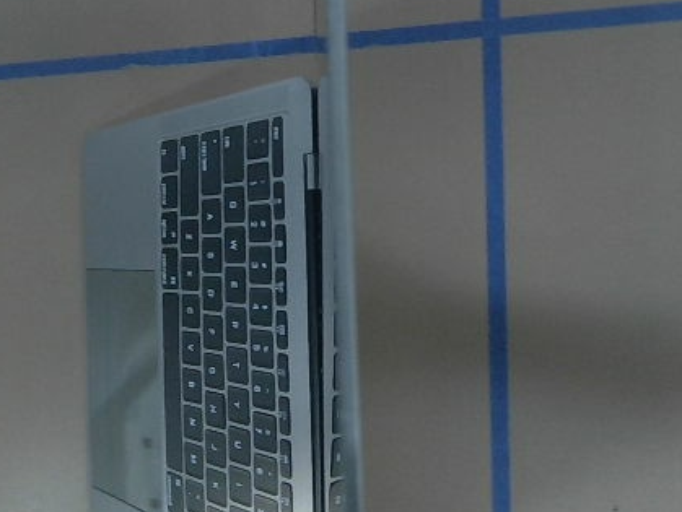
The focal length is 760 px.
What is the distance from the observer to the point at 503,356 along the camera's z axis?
0.42 metres

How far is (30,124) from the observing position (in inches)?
18.25

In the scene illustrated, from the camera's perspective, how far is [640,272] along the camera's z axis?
1.332 feet

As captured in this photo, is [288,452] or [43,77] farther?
[43,77]

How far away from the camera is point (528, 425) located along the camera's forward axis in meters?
0.42

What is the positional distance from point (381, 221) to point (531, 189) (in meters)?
0.08

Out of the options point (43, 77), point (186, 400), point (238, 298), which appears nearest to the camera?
point (238, 298)

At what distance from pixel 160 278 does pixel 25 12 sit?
0.19 m

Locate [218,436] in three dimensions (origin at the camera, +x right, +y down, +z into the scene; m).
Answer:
(-0.064, 0.095, 0.396)

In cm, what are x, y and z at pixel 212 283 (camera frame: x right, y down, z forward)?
(-6.9, 1.5, 40.1)

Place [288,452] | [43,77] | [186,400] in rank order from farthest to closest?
[43,77] > [186,400] > [288,452]

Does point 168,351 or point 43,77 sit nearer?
point 168,351

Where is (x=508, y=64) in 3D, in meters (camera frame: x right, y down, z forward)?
(0.090, -0.104, 0.412)

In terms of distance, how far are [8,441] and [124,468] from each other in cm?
8.9

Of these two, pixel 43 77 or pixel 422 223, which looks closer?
pixel 422 223

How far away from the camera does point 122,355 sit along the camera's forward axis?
17.68 inches

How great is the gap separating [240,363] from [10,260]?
18.8 centimetres

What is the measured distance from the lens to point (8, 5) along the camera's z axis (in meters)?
0.46

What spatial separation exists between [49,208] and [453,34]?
0.27 meters

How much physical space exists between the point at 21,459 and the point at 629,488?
0.36 metres

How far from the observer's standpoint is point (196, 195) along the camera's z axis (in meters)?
0.41

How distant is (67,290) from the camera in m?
0.47

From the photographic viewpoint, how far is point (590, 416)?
0.41 m
